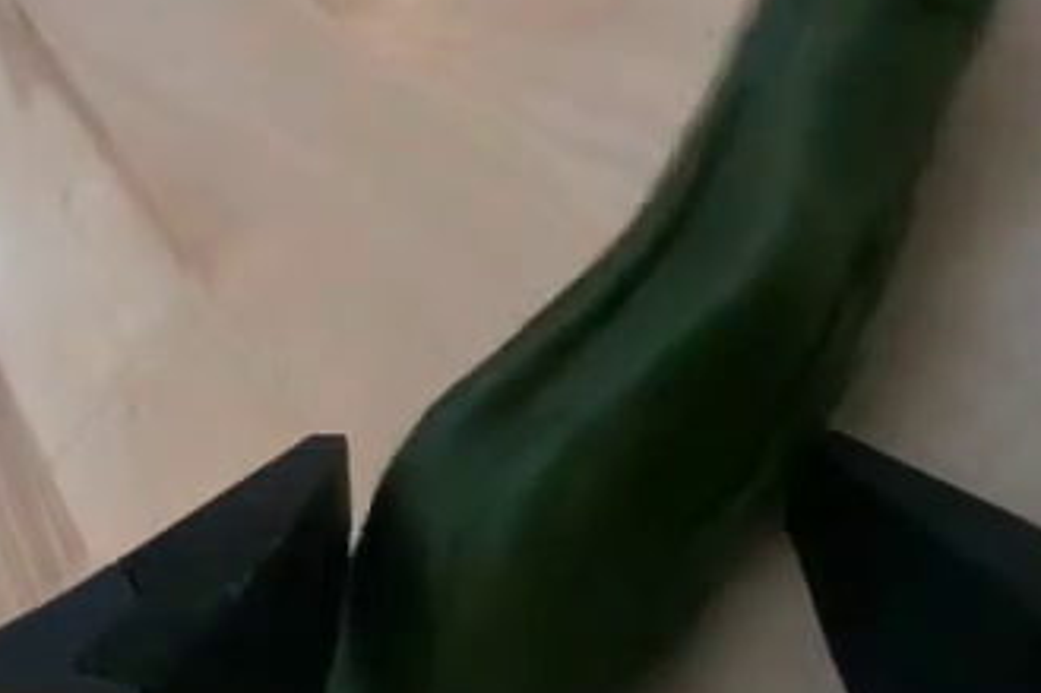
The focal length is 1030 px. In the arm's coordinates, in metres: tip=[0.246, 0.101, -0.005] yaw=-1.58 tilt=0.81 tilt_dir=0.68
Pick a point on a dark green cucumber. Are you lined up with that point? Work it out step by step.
Dark green cucumber: pixel (757, 324)
Going straight down, the gripper lands at: (573, 468)
Error right in the image ≈ 0.022 m
Error up in the image ≈ 0.013 m
Image right, in the arm's axes = (cos(yaw), sin(yaw)) = (cos(-1.58), sin(-1.58)) = (-0.009, -1.000)
Image up, in the arm's axes = (-sin(yaw), cos(yaw)) = (1.000, -0.009)
Move = error right × image right + error up × image up = 0.022 × (-0.009, -1.000) + 0.013 × (1.000, -0.009) = (0.013, -0.022) m
Goal = tip + move = (0.246, 0.101) + (0.013, -0.022) = (0.259, 0.079) m
Distance to move = √(0.013² + (-0.022)²) = 0.026 m
Lined up (within 0.02 m)? 0.026 ≥ 0.02, so no
